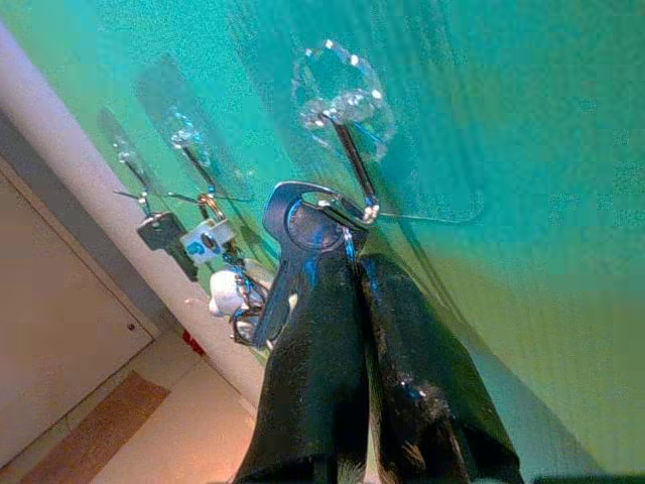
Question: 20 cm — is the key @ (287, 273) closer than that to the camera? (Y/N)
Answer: Y

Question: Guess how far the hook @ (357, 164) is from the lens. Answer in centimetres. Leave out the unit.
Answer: 9.2

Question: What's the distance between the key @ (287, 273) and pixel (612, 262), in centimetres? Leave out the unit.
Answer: 7.5

